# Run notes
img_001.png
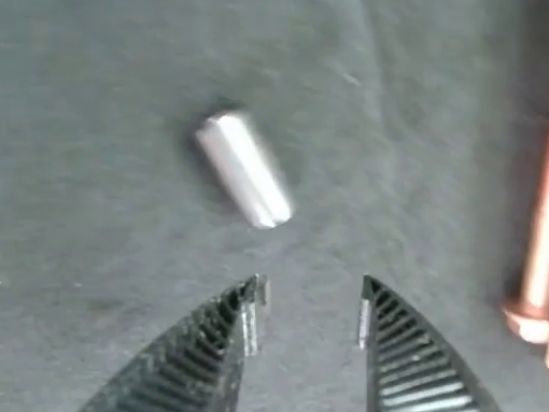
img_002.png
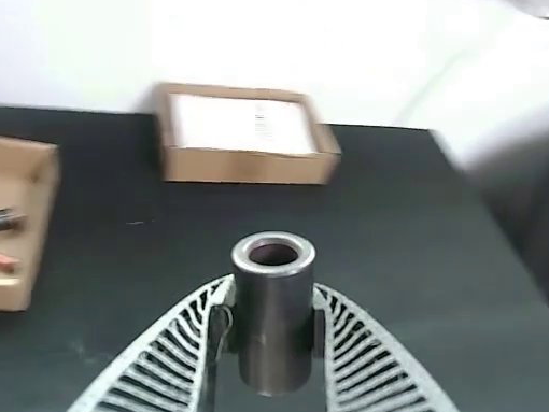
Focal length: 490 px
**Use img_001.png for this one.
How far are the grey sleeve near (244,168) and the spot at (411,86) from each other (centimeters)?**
6.6 centimeters

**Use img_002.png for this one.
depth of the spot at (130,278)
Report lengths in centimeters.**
43.8 centimeters

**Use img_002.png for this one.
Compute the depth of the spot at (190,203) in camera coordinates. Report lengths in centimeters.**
51.2 centimeters

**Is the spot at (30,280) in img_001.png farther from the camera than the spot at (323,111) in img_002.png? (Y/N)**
N

